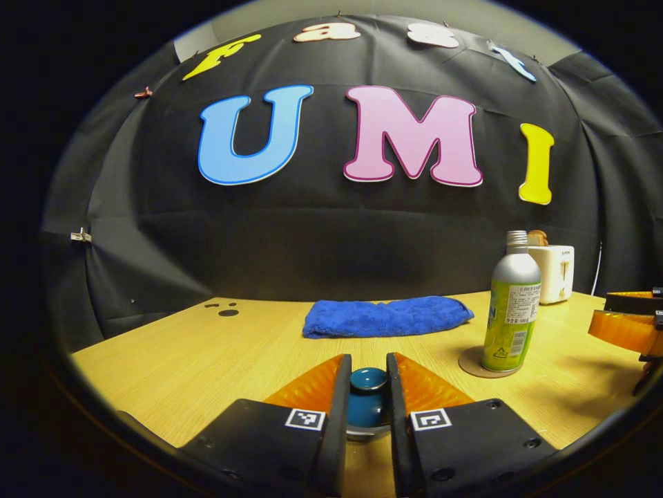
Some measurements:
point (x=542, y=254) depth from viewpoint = 354 mm
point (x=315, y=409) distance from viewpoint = 74 mm
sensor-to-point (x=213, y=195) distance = 527 mm
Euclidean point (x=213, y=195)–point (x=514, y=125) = 916 mm
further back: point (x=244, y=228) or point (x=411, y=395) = point (x=244, y=228)
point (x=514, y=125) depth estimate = 387 mm
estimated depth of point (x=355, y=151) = 493 mm
